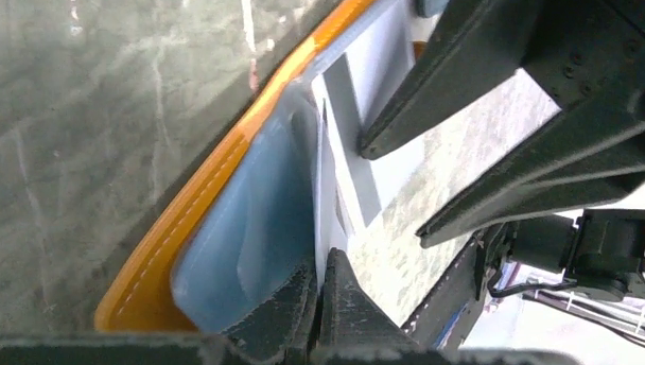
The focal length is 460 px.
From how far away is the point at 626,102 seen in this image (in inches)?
4.45

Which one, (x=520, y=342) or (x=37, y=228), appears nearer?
(x=37, y=228)

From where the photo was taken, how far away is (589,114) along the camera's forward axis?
4.70 inches

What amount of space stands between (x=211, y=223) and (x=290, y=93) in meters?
0.048

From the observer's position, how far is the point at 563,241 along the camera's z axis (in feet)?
1.471

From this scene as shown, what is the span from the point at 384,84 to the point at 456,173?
15.9 centimetres

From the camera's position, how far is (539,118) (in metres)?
0.532

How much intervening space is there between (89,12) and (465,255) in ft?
1.158

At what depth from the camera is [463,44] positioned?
0.476 feet

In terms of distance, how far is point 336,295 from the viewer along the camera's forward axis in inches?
3.89

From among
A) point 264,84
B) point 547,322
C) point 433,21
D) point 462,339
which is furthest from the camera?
point 547,322

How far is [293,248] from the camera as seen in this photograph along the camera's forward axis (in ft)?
0.520

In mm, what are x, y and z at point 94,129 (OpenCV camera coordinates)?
(-50, -11, 104)

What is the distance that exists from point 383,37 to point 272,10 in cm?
5.3

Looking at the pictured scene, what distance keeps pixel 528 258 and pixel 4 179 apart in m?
0.480

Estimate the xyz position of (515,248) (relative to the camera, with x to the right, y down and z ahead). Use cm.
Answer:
(20.8, 7.1, 47.9)

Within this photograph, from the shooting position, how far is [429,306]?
1.108 ft

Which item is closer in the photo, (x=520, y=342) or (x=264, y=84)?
(x=264, y=84)

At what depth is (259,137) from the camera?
141mm

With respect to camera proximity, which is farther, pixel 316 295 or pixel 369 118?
pixel 369 118

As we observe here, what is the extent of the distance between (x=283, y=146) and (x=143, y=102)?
0.048 meters

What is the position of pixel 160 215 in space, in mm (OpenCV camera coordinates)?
(-43, 9, 123)

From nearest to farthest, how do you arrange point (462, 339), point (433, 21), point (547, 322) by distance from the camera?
1. point (433, 21)
2. point (462, 339)
3. point (547, 322)
